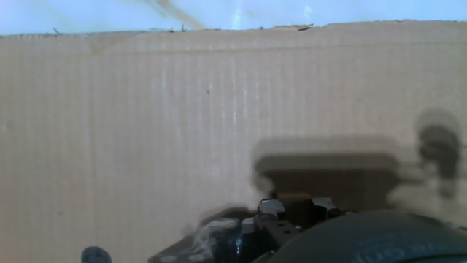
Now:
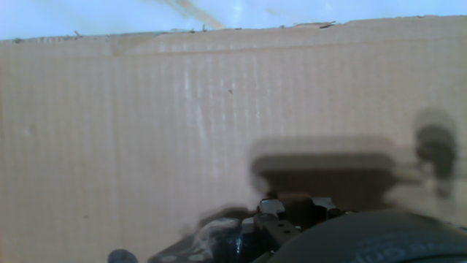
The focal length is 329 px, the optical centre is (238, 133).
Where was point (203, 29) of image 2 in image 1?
[182, 29]
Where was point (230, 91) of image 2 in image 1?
[208, 92]
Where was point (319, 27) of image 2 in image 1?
[298, 29]
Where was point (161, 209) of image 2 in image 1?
[136, 208]
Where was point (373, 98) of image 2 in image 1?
[350, 102]
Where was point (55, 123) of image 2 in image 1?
[32, 119]
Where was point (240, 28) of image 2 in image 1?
[219, 28]
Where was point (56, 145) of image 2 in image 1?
[33, 142]
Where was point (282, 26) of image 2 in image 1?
[261, 28]
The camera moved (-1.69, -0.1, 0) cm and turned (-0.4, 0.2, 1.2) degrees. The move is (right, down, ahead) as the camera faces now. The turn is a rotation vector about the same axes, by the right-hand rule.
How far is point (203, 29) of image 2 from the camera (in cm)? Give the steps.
Match in image 1: (182, 29)
Lens distortion: small
Corrected for the turn = (182, 29) rotated by (0.4, -0.2, -1.2) degrees = (178, 28)
Shift in x = 178 - 203 = -25 px
Pixels from centre = 178 - 238 = -60 px
Depth = (focal length · move right - pixels from centre · move ahead) / shift = (329 · (-1.69) - (-60) · 0) / (-25) = (-556.01 - 0) / (-25) = -556.01 / (-25) = 22.2 cm
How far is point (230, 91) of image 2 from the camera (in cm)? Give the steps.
Match in image 1: (208, 92)
Lens distortion: small
Corrected for the turn = (208, 92) rotated by (0.4, -0.2, -1.2) degrees = (206, 90)
Shift in x = 206 - 230 = -24 px
Pixels from centre = 206 - 238 = -32 px
Depth = (focal length · move right - pixels from centre · move ahead) / shift = (329 · (-1.69) - (-32) · 0) / (-24) = (-556.01 - 0) / (-24) = -556.01 / (-24) = 23.2 cm
